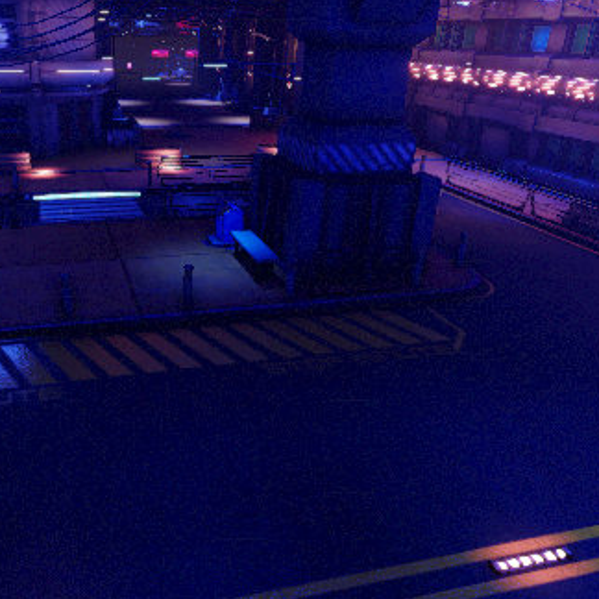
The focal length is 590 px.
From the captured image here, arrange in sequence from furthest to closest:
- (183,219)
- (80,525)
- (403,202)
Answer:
(183,219)
(403,202)
(80,525)

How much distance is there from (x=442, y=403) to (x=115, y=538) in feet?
22.0

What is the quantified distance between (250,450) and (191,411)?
1462 mm

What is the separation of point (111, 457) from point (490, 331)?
960 centimetres

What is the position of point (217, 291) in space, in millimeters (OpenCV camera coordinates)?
(-2241, -221, 15269)

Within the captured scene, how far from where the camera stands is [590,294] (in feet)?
58.6

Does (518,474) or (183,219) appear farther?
(183,219)

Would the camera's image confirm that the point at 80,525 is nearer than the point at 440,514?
Yes

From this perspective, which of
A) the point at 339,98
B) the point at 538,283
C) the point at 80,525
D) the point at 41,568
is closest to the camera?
the point at 41,568

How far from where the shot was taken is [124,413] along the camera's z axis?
34.1 ft

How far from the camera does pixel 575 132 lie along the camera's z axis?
89.8ft

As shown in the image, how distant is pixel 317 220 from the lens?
15800 mm

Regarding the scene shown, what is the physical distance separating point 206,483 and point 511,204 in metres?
20.6

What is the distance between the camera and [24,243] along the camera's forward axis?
1724cm

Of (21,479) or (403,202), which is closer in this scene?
(21,479)

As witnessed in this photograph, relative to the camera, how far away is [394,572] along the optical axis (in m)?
8.11

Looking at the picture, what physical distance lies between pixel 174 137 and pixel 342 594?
3266cm

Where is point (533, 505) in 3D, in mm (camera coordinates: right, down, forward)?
(3352, 3067, 9676)

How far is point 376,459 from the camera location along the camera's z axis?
10.2 m

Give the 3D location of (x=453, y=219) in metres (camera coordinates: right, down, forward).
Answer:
(5.61, -3.09, 23.98)

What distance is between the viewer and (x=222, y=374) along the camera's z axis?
12.0 m

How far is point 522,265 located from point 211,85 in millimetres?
51872

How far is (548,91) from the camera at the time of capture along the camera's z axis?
27.8m
